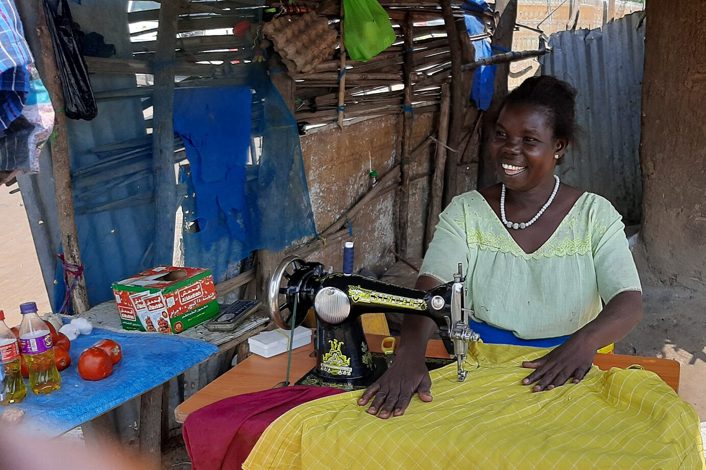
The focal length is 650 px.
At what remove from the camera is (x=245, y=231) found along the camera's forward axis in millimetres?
4020

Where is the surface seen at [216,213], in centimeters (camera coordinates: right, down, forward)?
(-79, -13, 378)

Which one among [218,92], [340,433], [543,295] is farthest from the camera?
[218,92]

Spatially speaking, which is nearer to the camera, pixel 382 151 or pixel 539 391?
pixel 539 391

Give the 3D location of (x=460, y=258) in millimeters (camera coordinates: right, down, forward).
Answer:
(392, 84, 2379)

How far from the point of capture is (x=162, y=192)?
338 cm

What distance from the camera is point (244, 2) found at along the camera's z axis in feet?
12.5

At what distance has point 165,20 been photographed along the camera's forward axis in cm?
331

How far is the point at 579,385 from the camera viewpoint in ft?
6.05

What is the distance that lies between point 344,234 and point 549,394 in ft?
12.3

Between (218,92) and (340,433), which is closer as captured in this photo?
(340,433)

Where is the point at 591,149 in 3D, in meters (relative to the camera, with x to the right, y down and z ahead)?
(2.77, -0.99, 7.61)

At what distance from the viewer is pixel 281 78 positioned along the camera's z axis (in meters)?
4.21

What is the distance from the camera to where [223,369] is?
4242 millimetres

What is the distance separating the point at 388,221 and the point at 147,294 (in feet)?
12.7

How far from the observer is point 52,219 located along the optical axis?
303 centimetres

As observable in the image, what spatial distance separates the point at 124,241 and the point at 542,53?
14.4 ft

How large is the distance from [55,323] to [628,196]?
653 centimetres

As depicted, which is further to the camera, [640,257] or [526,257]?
[640,257]

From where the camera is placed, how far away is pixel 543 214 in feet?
7.95

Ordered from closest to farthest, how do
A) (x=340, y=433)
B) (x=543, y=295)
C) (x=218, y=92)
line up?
(x=340, y=433), (x=543, y=295), (x=218, y=92)

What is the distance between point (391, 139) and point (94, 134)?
11.2 feet

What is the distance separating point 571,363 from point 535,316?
0.43m
